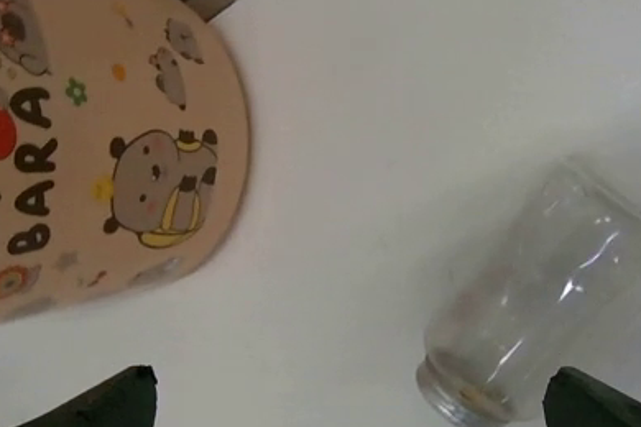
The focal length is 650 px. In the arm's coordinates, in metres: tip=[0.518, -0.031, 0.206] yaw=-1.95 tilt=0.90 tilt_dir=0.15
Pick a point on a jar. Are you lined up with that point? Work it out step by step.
Jar: pixel (582, 261)
Spot straight below the gripper: (546, 296)
Error right in the picture: about 0.014 m
Error up in the picture: about 0.015 m
Picture right, in the arm's axes = (cos(yaw), sin(yaw)) = (cos(-1.95), sin(-1.95)) = (-0.370, -0.929)
Picture up, in the arm's axes = (-sin(yaw), cos(yaw)) = (0.929, -0.370)
Move = error right * picture right + error up * picture up = 0.014 * (-0.370, -0.929) + 0.015 * (0.929, -0.370) = (0.009, -0.019) m
Goal = tip + move = (0.518, -0.031) + (0.009, -0.019) = (0.527, -0.050) m
Length of the move = sqrt(0.009^2 + (-0.019)^2) = 0.021 m
Lined up (within 0.02 m)? 0.021 >= 0.02, so no
